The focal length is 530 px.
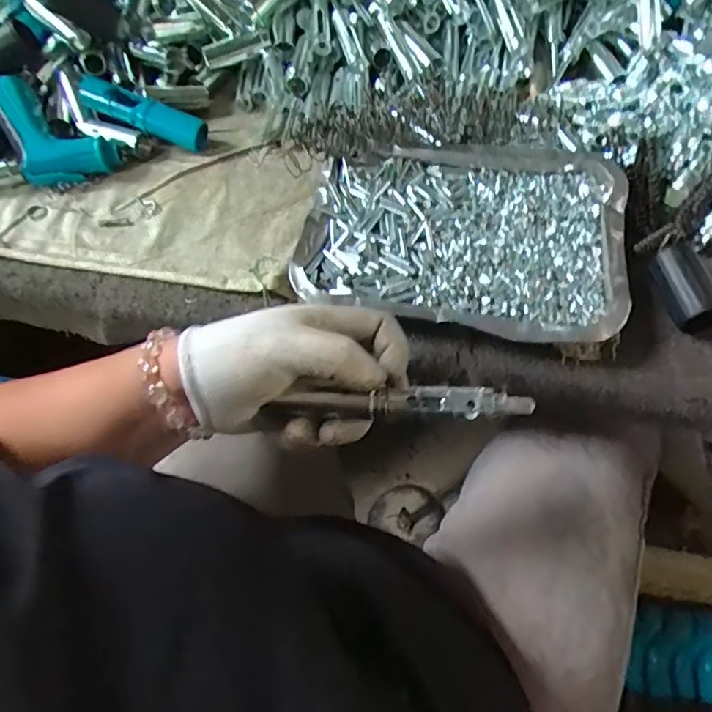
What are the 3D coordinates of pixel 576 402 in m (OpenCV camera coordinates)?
(0.164, 0.035, 0.395)

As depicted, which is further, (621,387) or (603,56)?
(603,56)

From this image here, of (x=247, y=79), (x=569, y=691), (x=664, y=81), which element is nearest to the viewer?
(x=569, y=691)

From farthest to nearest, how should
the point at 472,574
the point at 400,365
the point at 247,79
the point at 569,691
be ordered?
1. the point at 247,79
2. the point at 472,574
3. the point at 569,691
4. the point at 400,365

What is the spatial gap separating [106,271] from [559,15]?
52.4cm

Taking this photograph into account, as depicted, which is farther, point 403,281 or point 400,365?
point 403,281

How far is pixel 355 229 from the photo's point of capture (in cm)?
44.1

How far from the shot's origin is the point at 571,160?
17.71 inches

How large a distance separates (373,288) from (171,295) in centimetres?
16.7

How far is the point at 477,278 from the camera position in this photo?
1.374ft

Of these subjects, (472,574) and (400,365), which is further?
(472,574)

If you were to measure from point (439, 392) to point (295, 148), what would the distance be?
0.317 metres

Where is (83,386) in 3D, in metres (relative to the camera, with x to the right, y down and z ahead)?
(-0.176, 0.020, 0.341)

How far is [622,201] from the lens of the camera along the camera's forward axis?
1.422 feet

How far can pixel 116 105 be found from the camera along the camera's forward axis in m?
0.497

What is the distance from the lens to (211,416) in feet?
0.991

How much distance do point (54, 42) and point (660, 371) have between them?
63.8 centimetres

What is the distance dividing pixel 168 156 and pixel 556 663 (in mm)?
543

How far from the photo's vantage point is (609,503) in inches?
16.88

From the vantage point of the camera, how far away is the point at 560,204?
17.65 inches

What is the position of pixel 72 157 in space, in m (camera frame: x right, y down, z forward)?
(-0.259, -0.181, 0.483)

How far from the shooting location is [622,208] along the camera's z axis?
43.3cm

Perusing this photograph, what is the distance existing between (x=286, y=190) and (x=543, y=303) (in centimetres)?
25.5
